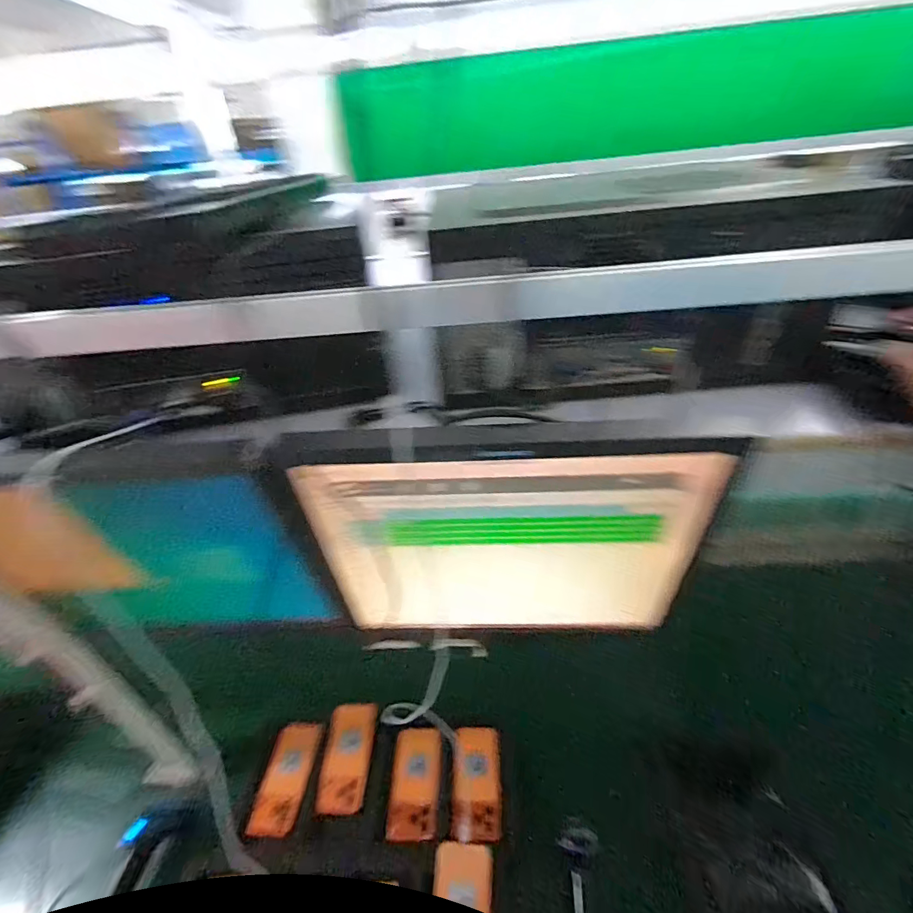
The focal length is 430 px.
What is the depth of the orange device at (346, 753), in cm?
79.5
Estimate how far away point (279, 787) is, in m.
0.766
